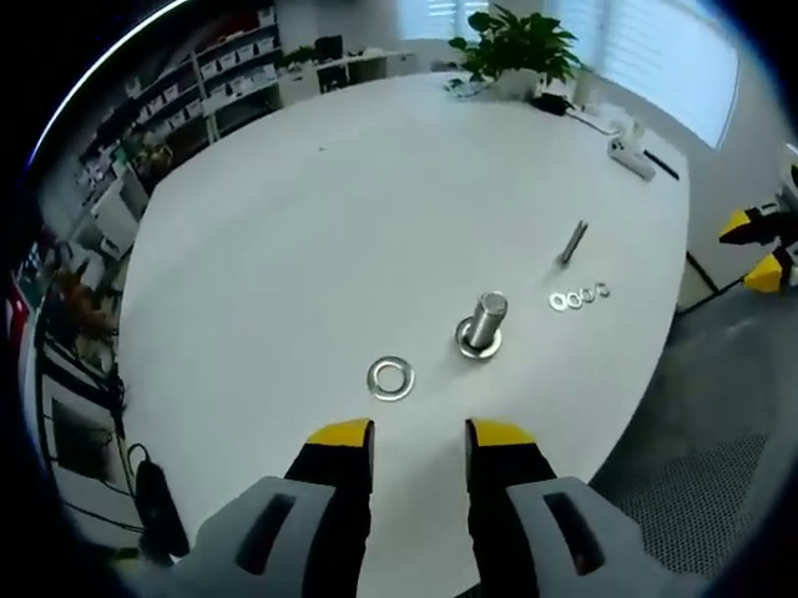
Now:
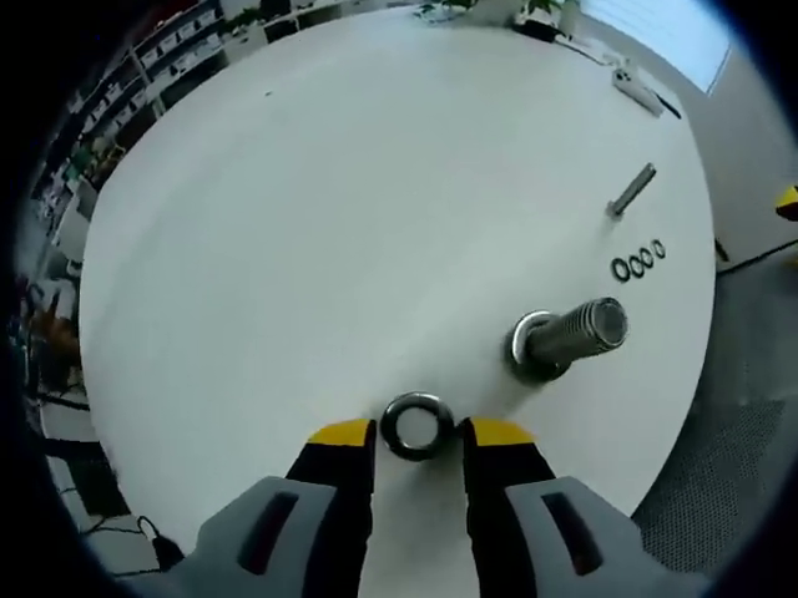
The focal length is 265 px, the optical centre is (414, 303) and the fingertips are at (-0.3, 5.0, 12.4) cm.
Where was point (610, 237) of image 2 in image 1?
[554, 280]
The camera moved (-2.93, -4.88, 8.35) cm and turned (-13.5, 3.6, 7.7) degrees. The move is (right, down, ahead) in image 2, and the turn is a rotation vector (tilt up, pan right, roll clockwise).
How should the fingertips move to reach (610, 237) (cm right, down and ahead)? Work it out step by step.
In image 1: (554, 280)
Lens distortion: too large to triangulate
Estimated depth ≈ 15.6 cm
Right of the camera ≈ 14.9 cm
Down from the camera ≈ -5.1 cm
Offset = (right, down, depth) - fingertips = (14.9, -5.1, 15.6) - (-0.3, 5.0, 12.4) = (15.2, -10.1, 3.2) cm
Is that point where the fingertips would close? no
